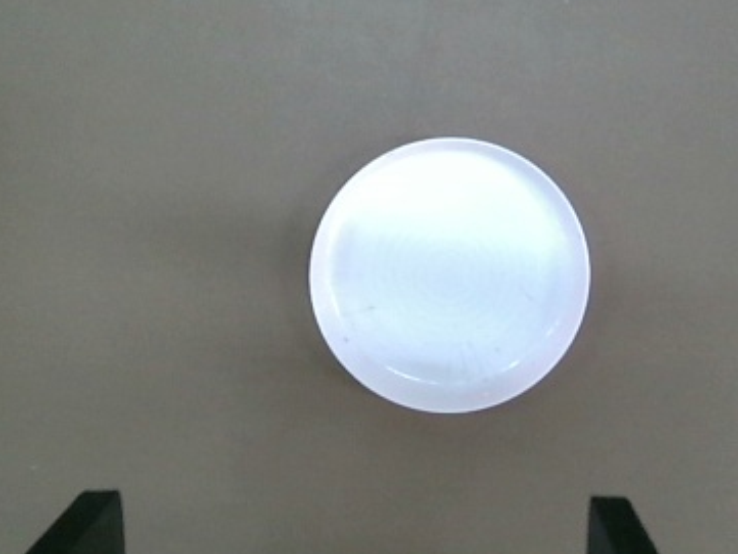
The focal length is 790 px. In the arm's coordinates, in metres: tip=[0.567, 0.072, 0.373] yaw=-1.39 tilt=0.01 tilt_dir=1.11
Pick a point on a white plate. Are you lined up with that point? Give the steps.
White plate: at (448, 254)
Spot straight below the gripper: (398, 255)
Offset right in the picture ≈ 0.034 m
Offset up in the picture ≈ 0.001 m
Picture right, in the arm's axes = (cos(yaw), sin(yaw)) = (cos(-1.39), sin(-1.39)) = (0.180, -0.984)
Picture up, in the arm's axes = (-sin(yaw), cos(yaw)) = (0.984, 0.180)
Move = offset right * picture right + offset up * picture up = 0.034 * (0.180, -0.984) + 0.001 * (0.984, 0.180) = (0.007, -0.033) m
Target = tip + move = (0.567, 0.072) + (0.007, -0.033) = (0.574, 0.039) m
Distance to move = sqrt(0.007^2 + (-0.033)^2) = 0.034 m
Lined up (within 0.02 m)? 0.034 >= 0.02, so no
